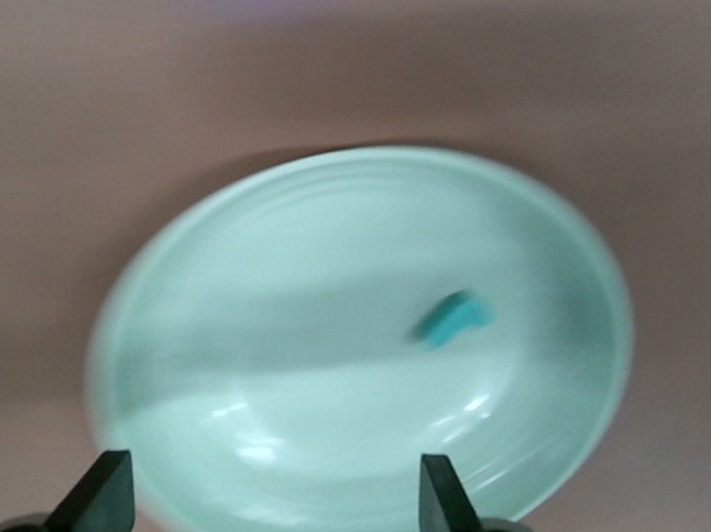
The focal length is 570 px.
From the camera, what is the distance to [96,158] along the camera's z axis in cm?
18.8

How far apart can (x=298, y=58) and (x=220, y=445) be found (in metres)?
0.161

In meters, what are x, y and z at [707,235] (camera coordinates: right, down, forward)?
(0.138, -0.012, 0.232)

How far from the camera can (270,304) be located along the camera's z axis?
0.713 ft

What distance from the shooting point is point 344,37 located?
18.1 cm

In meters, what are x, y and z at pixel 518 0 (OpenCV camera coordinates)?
(0.051, -0.084, 0.183)

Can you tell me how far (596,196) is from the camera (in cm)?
21.9

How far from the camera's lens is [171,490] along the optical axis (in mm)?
231

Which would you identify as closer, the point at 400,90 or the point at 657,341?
the point at 400,90

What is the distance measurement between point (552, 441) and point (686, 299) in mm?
81

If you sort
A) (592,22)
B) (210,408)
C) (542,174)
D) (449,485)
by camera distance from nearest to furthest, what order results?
(449,485) → (592,22) → (542,174) → (210,408)

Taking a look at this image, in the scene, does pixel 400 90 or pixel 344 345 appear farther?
pixel 344 345

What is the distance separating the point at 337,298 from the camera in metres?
0.220

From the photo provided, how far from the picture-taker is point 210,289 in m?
0.210

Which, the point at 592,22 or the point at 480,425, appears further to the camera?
the point at 480,425

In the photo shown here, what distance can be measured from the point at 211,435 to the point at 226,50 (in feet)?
0.507

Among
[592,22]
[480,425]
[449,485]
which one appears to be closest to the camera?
[449,485]

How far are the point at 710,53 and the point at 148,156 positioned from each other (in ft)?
0.634

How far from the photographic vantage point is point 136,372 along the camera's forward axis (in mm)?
209

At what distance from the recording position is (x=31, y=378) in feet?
0.734

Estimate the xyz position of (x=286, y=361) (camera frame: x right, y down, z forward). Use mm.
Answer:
(-28, 39, 230)

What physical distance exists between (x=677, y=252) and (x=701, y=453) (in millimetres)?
119

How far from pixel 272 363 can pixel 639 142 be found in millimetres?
160
